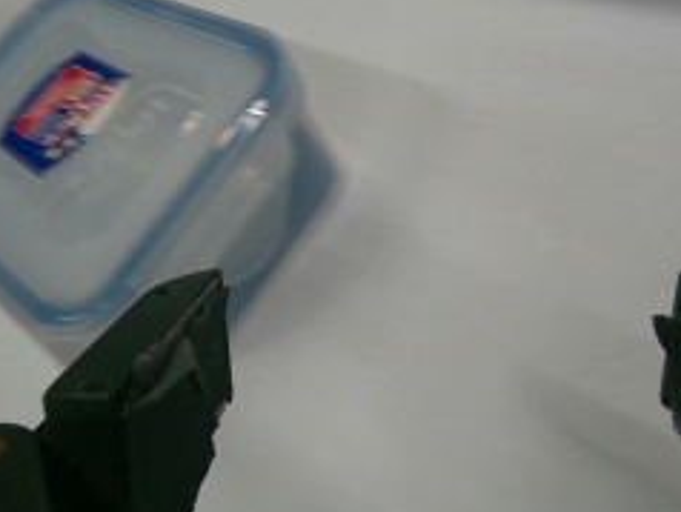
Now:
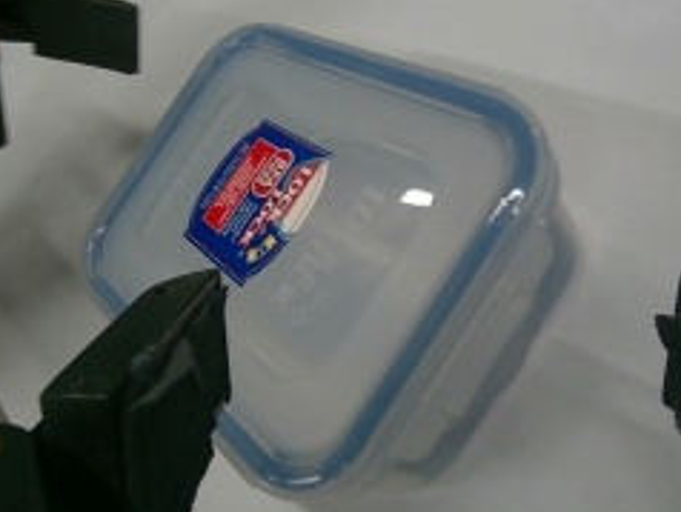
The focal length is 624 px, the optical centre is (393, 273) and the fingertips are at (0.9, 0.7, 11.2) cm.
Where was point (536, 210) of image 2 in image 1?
[279, 115]
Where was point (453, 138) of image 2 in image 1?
[224, 64]
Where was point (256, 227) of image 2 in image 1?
[59, 132]
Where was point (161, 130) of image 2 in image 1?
out of view
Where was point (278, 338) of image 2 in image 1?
[67, 213]
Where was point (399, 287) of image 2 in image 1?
[167, 171]
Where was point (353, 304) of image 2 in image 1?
[130, 185]
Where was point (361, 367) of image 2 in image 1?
[129, 230]
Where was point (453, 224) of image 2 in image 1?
[213, 124]
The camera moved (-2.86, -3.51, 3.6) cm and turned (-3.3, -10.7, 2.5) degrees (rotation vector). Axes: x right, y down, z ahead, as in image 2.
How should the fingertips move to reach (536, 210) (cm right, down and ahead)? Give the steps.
Match in image 1: (279, 115)
Lens distortion: small
Without the rotation = (279, 115) rotated by (3.3, 10.7, -2.5) degrees = (388, 82)
Shift in x = 388 - 536 = -148 px
Pixels from centre = 388 - 393 = -5 px
Depth = (focal length × move right - pixels from centre × move ahead) / shift = (624 × (-2.86) - (-5) × 3.6) / (-148) = (-1784.64 - (-18)) / (-148) = -1766.64 / (-148) = 11.9 cm
Right of the camera = (x - centre x) × depth / focal length = (536 - 393) × 11.9 / 624 = 2.7 cm
Down from the camera = (y - centre y) × depth / focal length = (210 - 273) × 11.9 / 624 = -1.2 cm
From the fingertips = (right, down, depth) - fingertips = (2.7, -1.2, 11.9) - (0.9, 0.7, 11.2) = (1.8, -1.9, 0.7) cm
Between the fingers? maybe
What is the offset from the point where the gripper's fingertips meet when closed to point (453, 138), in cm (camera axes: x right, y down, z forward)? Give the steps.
Match in image 1: (224, 64)
Lens distortion: small
Without the rotation = (224, 64) rotated by (3.3, 10.7, -2.5) degrees = (333, 36)
Shift in x = 333 - 453 = -120 px
Pixels from centre = 333 - 393 = -60 px
Depth = (focal length × move right - pixels from centre × move ahead) / shift = (624 × (-2.86) - (-60) × 3.6) / (-120) = (-1784.64 - (-216)) / (-120) = -1568.64 / (-120) = 13.1 cm
Right of the camera = (x - centre x) × depth / focal length = (453 - 393) × 13.1 / 624 = 1.3 cm
Down from the camera = (y - centre y) × depth / focal length = (138 - 273) × 13.1 / 624 = -2.8 cm
From the fingertips = (right, down, depth) - fingertips = (1.3, -2.8, 13.1) - (0.9, 0.7, 11.2) = (0.4, -3.5, 1.9) cm
Between the fingers? no
